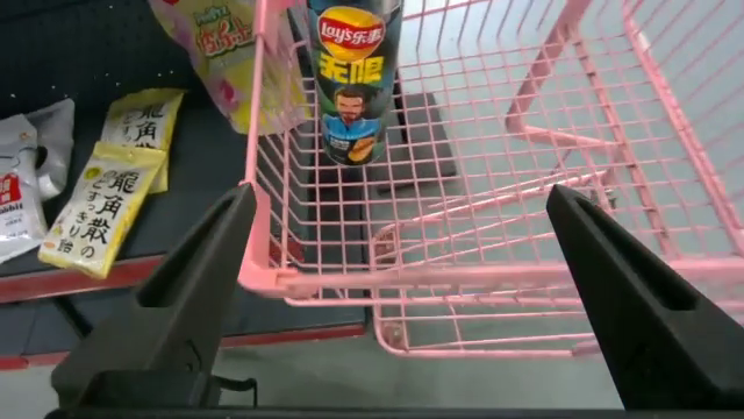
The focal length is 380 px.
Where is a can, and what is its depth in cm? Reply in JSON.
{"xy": [355, 25], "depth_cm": 24.6}
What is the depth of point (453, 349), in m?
0.85
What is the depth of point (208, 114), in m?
0.60
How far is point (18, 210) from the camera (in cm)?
55.0
